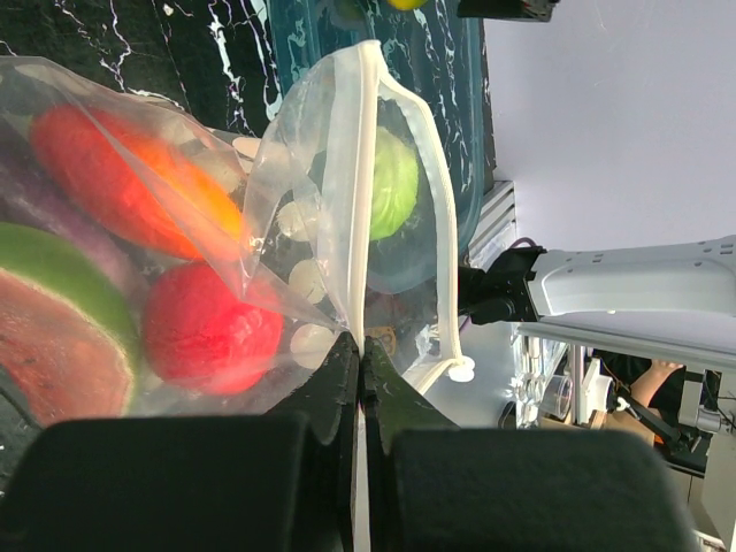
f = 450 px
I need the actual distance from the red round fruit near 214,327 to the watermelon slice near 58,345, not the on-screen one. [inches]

Roughly 2.8 in

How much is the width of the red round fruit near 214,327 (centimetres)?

Roughly 7.2 cm

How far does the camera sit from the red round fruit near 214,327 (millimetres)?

Roughly 235 mm

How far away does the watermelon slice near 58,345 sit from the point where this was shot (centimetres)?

Roughly 20.9 cm

